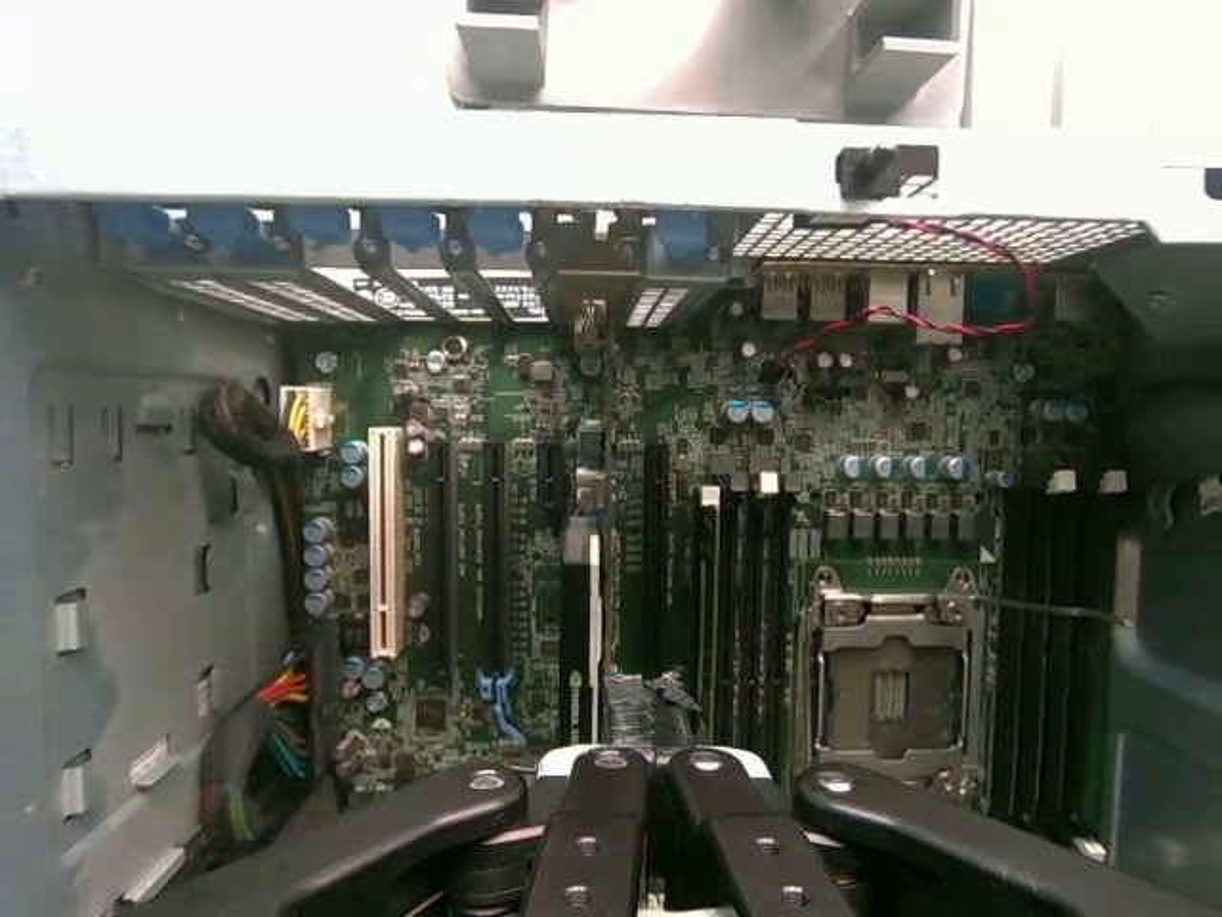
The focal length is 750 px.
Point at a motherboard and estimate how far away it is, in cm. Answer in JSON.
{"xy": [739, 505], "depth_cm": 28.5}
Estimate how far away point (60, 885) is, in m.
0.168
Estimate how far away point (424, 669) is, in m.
0.293
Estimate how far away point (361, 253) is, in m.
0.178
